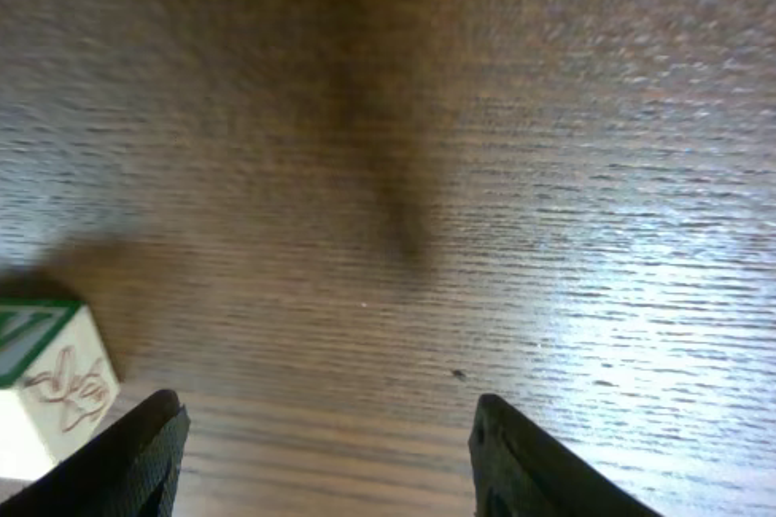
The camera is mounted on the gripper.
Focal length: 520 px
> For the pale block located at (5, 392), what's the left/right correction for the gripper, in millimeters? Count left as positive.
65
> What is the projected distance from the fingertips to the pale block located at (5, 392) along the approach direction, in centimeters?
0.9
